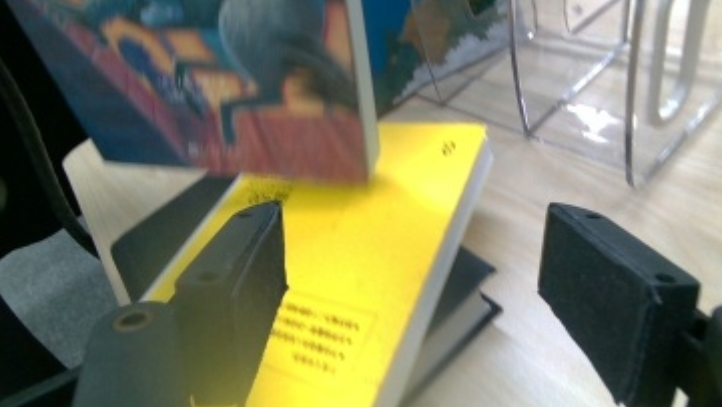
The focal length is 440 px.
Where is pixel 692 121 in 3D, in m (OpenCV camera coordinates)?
(0.203, -0.050, 0.257)

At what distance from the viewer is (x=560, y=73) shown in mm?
327

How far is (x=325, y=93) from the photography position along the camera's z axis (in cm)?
19.3

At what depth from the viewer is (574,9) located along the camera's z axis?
0.37 metres

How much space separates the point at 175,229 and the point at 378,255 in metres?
0.16

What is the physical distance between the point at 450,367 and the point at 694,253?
13.2cm

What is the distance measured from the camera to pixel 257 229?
9.0 cm

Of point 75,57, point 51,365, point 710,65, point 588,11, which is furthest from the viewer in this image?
point 51,365

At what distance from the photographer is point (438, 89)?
0.36 metres

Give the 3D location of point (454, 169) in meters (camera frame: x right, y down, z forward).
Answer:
(0.046, -0.017, 0.213)

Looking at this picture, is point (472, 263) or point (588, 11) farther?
point (588, 11)

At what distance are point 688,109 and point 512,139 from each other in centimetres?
10.7

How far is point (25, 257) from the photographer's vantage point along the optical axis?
169.2 centimetres

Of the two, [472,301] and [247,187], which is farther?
[247,187]

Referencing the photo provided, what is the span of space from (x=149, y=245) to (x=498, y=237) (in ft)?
0.72

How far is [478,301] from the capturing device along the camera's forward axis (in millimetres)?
205

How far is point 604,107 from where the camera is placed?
289 mm
